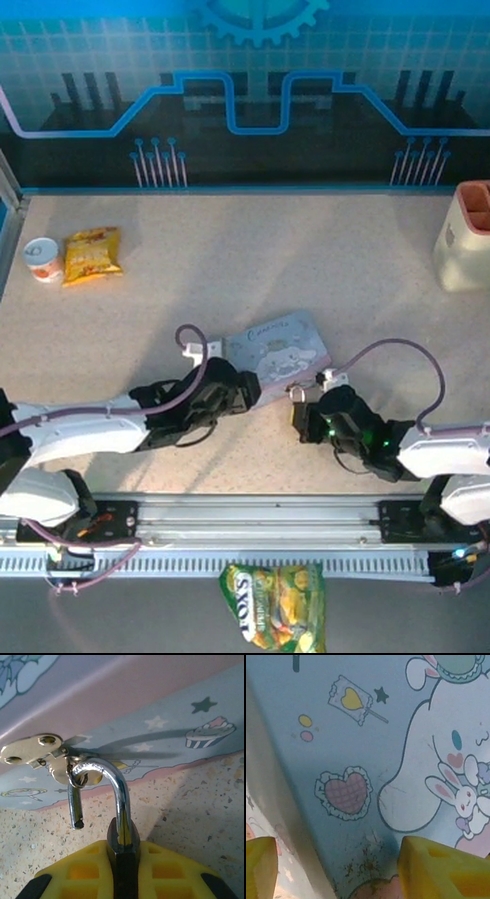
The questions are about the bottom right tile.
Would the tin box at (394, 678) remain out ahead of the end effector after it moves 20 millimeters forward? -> yes
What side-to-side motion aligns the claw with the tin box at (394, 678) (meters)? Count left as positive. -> -0.019
